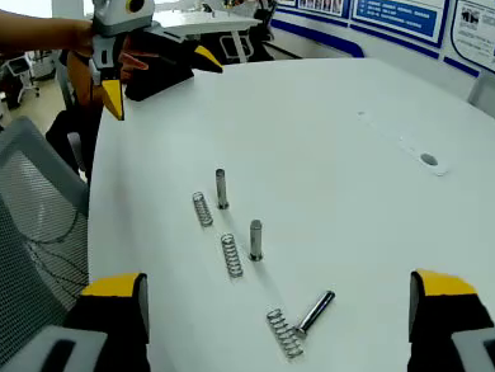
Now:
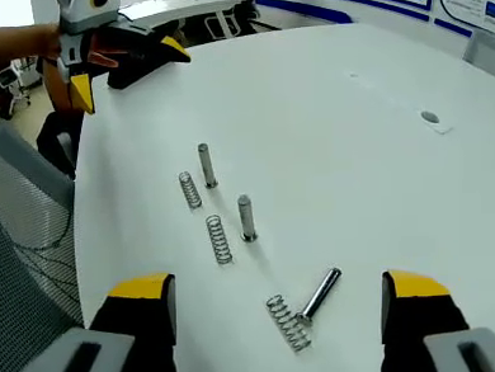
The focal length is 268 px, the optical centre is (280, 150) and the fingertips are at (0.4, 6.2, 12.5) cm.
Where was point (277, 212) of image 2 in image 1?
[282, 236]
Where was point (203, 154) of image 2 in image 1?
[220, 178]
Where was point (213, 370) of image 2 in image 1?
out of view
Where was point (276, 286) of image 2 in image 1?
[276, 301]
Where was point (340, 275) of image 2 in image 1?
[333, 298]
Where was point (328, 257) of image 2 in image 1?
[324, 280]
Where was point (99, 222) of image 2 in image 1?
[114, 229]
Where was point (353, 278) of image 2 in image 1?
[345, 300]
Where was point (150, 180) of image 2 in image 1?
[167, 193]
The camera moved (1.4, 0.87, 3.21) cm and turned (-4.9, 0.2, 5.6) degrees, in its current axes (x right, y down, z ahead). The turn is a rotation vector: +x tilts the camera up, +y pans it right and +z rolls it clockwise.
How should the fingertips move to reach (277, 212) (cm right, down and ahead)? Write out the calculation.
In image 1: (282, 236)
Lens distortion: too large to triangulate
Depth by eye ~ 28.7 cm
Right of the camera ~ -0.3 cm
Down from the camera ~ 6.8 cm
Offset = (right, down, depth) - fingertips = (-0.3, 6.8, 28.7) - (0.4, 6.2, 12.5) = (-0.7, 0.6, 16.2) cm
Between the fingers? no
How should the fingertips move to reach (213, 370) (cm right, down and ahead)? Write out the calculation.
In image 1: out of view, so can't triangulate
Depth by eye ~ 15.3 cm
Right of the camera ~ -5.2 cm
Down from the camera ~ 17.2 cm
Offset = (right, down, depth) - fingertips = (-5.2, 17.2, 15.3) - (0.4, 6.2, 12.5) = (-5.6, 11.0, 2.8) cm
Between the fingers? no
